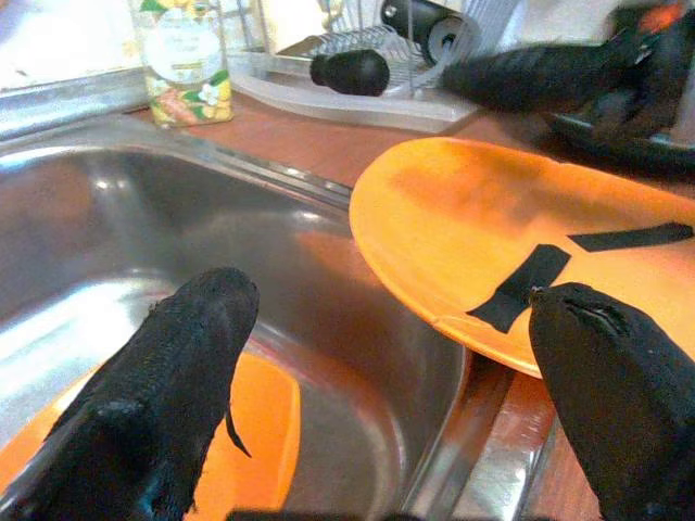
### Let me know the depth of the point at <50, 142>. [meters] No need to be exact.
It's 0.34 m away.

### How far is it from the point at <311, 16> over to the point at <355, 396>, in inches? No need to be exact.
My estimate is 16 in.

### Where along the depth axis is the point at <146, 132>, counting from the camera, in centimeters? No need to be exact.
The camera is 37 cm from the point at <146, 132>.

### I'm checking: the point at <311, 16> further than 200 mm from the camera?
yes

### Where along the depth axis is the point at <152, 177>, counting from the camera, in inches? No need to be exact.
14 in from the camera.

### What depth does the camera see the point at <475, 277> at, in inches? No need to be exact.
Depth: 8 in.

